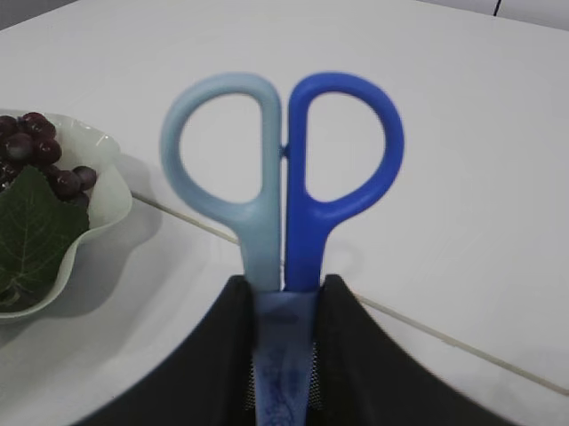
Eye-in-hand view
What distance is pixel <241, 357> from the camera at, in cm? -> About 9.2 centimeters
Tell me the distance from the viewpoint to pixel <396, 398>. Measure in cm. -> About 6.6 centimeters
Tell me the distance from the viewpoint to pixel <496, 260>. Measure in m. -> About 0.307 meters
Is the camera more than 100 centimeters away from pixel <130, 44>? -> No
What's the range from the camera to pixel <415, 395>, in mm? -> About 66 millimeters
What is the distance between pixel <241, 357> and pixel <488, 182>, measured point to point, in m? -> About 0.333 meters
